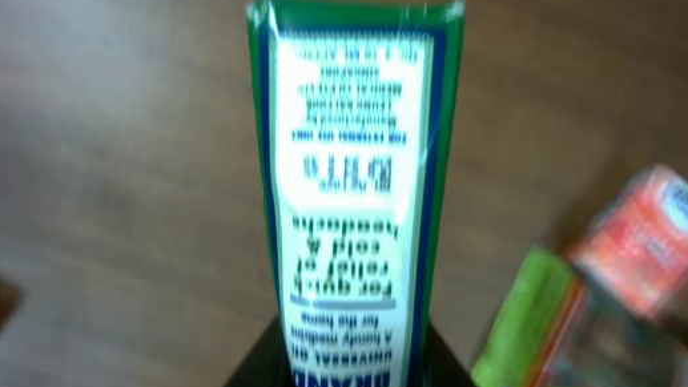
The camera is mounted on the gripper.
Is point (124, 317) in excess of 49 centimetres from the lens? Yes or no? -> no
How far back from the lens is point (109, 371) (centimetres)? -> Roughly 27.9 centimetres.
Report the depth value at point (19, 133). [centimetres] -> Its depth is about 27.1 centimetres.
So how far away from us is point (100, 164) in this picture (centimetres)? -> About 27.2 centimetres.
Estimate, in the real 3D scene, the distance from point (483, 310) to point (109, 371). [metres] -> I get 0.240 metres.
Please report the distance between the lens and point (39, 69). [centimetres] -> I'd estimate 26.9 centimetres.
